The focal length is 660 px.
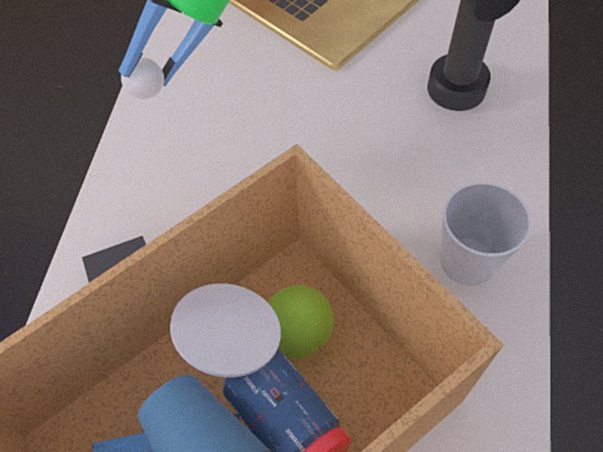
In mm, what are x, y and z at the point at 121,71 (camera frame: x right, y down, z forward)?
(-178, -153, 649)

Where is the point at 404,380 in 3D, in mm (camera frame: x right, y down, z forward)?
(106, 160, 691)

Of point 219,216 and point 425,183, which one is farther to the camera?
point 425,183

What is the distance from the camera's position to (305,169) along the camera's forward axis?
635mm

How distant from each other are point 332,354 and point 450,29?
50.7cm

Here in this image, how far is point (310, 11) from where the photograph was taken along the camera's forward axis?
94.9 cm

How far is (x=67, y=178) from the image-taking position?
1883mm

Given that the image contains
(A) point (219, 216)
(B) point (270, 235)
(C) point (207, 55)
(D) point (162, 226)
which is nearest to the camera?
(A) point (219, 216)

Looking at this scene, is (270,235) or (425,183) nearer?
(270,235)

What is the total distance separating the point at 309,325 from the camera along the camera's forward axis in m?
0.65

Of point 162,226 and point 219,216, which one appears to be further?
point 162,226

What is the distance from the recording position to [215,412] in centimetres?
54.1

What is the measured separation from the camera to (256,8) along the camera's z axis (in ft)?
3.14

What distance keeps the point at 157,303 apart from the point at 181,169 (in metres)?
0.23

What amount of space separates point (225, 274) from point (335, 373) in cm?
15.6

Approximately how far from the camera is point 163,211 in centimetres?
80.2

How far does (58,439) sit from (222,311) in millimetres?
227

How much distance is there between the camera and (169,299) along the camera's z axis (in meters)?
0.67

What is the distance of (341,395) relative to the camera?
2.243 feet

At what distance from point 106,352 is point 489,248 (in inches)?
17.04

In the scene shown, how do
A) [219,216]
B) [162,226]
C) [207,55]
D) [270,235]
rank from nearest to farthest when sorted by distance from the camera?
[219,216]
[270,235]
[162,226]
[207,55]

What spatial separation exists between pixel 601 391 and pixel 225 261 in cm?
120.9

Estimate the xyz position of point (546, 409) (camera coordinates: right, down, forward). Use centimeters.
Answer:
(24.5, 18.4, 67.8)
